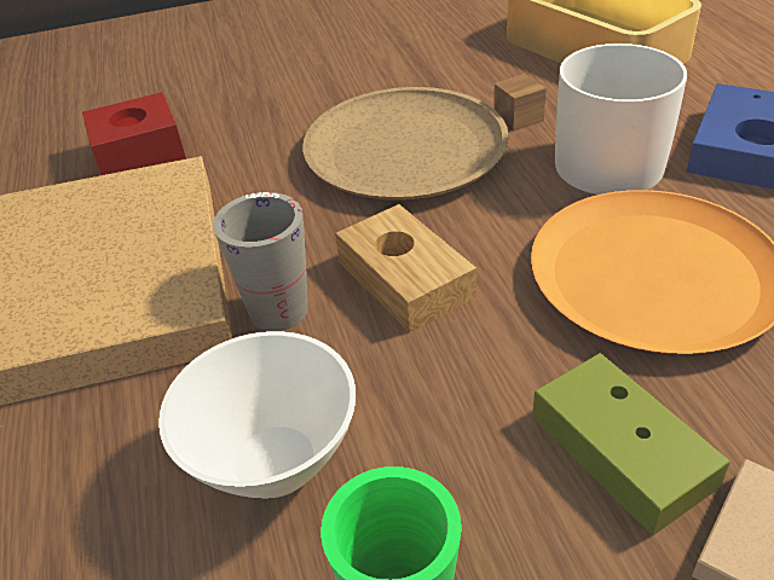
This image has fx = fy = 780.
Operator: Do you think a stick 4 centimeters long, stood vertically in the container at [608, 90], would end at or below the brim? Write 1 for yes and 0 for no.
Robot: 1
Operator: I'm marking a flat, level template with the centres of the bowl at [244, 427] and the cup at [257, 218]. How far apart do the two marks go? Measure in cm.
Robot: 10
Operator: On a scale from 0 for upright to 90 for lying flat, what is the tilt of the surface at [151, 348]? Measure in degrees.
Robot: 0
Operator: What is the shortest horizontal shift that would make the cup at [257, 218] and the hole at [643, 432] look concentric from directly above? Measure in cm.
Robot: 21
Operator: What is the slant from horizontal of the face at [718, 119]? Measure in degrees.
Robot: 0
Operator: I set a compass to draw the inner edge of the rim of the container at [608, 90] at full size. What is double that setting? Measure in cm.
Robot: 7
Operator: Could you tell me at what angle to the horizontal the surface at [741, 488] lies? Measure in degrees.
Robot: 1
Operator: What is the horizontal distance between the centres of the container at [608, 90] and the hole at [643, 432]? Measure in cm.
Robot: 24
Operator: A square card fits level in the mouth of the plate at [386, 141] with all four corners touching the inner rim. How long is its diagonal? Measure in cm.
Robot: 14
